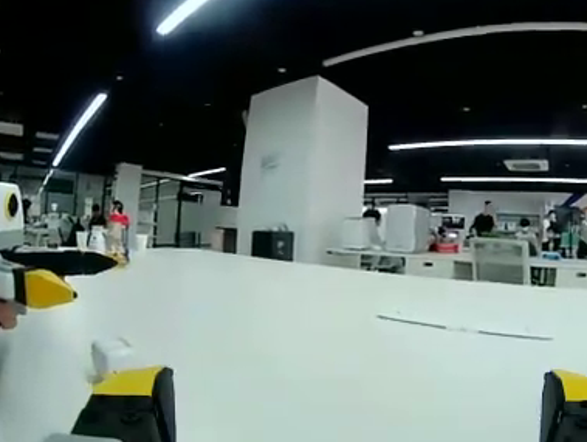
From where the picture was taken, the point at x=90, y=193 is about 17.7ft away.
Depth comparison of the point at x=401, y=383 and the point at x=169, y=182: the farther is the point at x=169, y=182.
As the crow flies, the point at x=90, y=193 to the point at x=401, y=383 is 21.5ft.
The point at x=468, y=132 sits 14.4ft from the camera.
